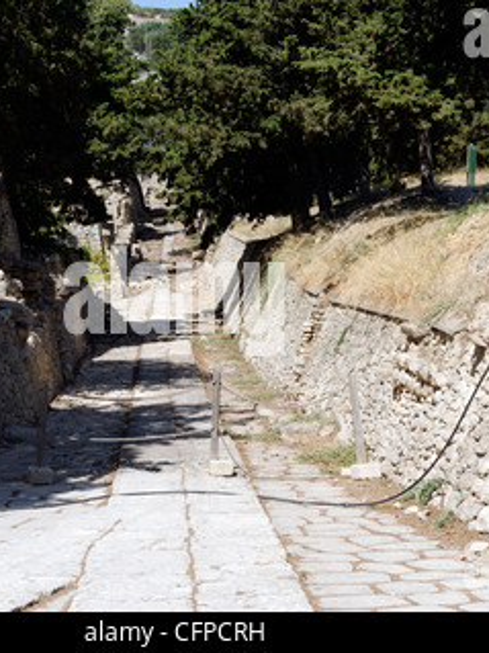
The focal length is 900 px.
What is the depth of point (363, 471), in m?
10.688
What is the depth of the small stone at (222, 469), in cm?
1043.0
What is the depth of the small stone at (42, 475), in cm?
1054.7
